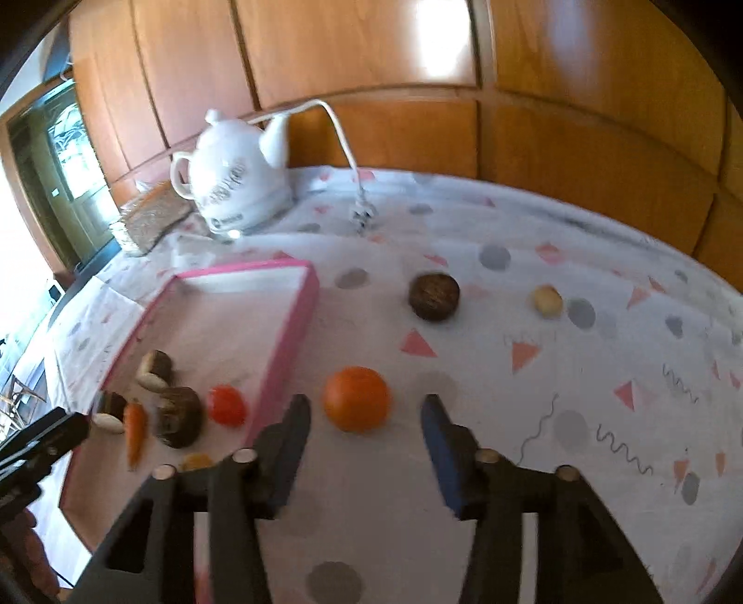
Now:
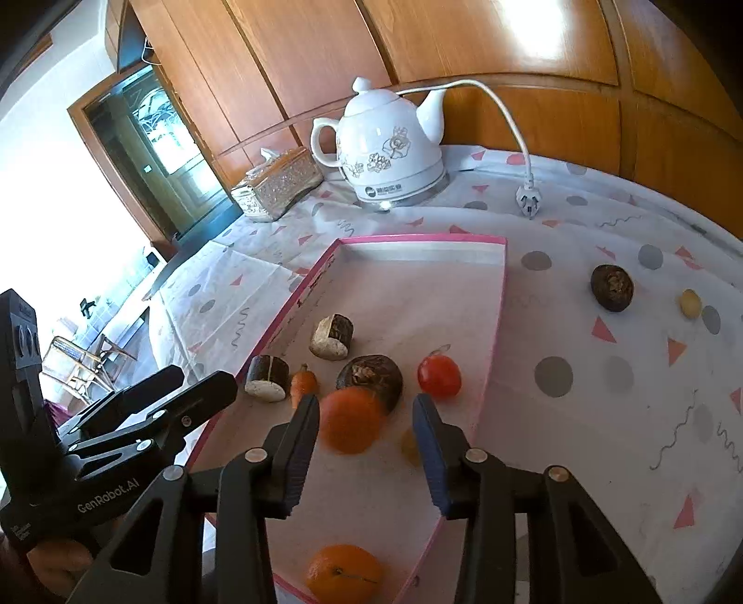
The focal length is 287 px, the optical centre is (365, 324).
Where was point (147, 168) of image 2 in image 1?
[55, 192]
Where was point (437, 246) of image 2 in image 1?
[253, 275]
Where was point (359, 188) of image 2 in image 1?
[208, 220]
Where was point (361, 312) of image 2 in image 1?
[185, 345]
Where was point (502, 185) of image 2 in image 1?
[343, 203]
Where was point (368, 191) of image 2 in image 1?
[214, 222]
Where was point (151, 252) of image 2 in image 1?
[53, 285]
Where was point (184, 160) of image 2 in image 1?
[90, 183]
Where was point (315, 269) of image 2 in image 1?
[152, 306]
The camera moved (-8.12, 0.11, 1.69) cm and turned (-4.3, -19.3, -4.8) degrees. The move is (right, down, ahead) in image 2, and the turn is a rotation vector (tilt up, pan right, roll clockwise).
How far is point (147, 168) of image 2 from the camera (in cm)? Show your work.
Match in image 1: (55, 192)
Lens distortion: too large to triangulate
Estimated depth ≈ 264.6 cm
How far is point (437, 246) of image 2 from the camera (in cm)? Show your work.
Match in image 1: (253, 275)
Lens distortion: too large to triangulate
Estimated depth ≈ 26.0 cm
